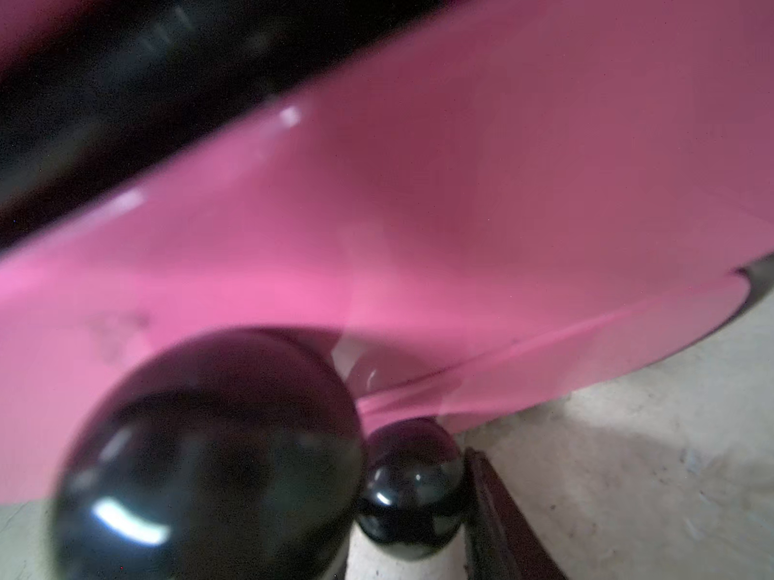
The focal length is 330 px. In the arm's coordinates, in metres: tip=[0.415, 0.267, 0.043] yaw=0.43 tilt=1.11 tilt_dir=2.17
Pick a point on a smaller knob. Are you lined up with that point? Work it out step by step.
Smaller knob: pixel (411, 497)
Where the gripper would land if lowered vertically: (410, 473)
Offset right in the picture: about 0.006 m
Offset up in the picture: about -0.007 m
Picture right, in the arm's axes = (cos(yaw), sin(yaw)) = (cos(0.43), sin(0.43)) = (0.909, 0.417)
Picture up, in the arm's axes = (-sin(yaw), cos(yaw)) = (-0.417, 0.909)
Move = offset right * picture right + offset up * picture up = 0.006 * (0.909, 0.417) + (-0.007) * (-0.417, 0.909) = (0.008, -0.004) m
Goal = tip + move = (0.415, 0.267) + (0.008, -0.004) = (0.423, 0.263) m
Length of the move = sqrt(0.008^2 + (-0.004)^2) = 0.009 m
Lined up (within 0.02 m)? 0.009 < 0.02, so yes
